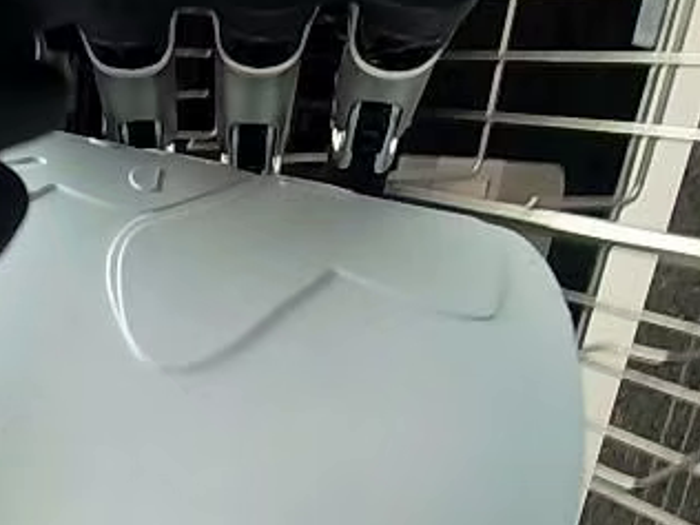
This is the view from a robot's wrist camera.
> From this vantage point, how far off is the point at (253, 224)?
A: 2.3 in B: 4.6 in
B
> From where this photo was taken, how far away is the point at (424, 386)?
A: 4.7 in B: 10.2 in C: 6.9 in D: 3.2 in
A
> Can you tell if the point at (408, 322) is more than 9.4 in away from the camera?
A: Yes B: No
B
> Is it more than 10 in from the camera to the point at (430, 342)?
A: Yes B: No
B
